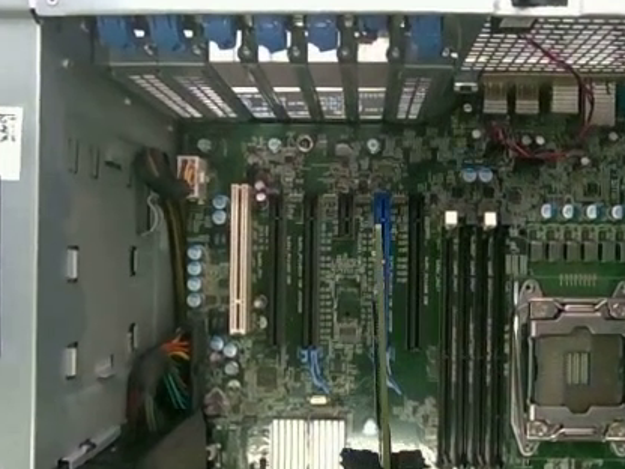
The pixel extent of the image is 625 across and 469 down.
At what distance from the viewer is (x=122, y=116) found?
0.284 meters

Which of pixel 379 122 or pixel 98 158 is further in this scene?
pixel 379 122

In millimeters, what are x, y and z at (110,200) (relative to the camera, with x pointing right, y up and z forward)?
(-91, 15, 275)

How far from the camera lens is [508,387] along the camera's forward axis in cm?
33.7

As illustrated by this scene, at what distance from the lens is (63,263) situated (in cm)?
23.3

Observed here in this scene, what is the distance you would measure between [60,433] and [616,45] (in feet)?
0.948

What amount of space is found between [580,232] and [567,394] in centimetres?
9.5

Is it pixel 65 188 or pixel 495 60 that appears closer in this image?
pixel 65 188

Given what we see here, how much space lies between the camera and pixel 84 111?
0.814 ft

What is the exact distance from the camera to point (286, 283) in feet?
1.149

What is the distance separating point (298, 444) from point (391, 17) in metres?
0.239

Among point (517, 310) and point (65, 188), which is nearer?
point (65, 188)

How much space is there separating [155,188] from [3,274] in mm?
96

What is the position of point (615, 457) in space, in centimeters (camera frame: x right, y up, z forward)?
(17.8, -13.2, 33.1)

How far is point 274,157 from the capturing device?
35.6cm

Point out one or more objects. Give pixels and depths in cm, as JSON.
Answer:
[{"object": "CPU socket", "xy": [574, 370], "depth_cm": 33.3}, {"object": "finned heatsink", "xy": [304, 454], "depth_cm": 34.3}]

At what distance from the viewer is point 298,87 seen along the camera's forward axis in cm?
28.5

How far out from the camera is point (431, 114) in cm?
33.0
